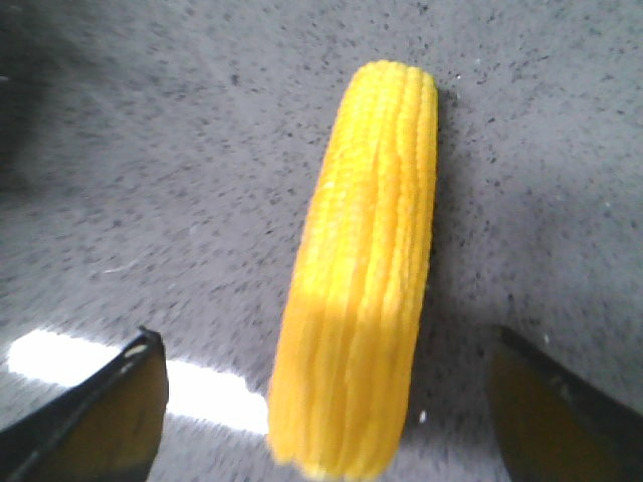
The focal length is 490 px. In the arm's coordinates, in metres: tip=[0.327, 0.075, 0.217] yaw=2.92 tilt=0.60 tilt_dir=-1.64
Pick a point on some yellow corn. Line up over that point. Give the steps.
Yellow corn: pixel (338, 402)
Spot straight below the gripper: (342, 359)
Gap right in the picture ≈ -0.002 m
Gap up in the picture ≈ -0.014 m
Picture right, in the arm's axes = (cos(yaw), sin(yaw)) = (cos(2.92), sin(2.92)) = (-0.976, 0.220)
Picture up, in the arm's axes = (-sin(yaw), cos(yaw)) = (-0.220, -0.976)
Move = gap right · picture right + gap up · picture up = -0.002 · (-0.976, 0.220) + (-0.014) · (-0.220, -0.976) = (0.005, 0.013) m
Target = tip + move = (0.327, 0.075) + (0.005, 0.013) = (0.332, 0.088) m
Length of the move = √(0.005² + 0.013²) = 0.014 m
Lined up before moving (within 0.02 m)? 0.014 < 0.02, so yes
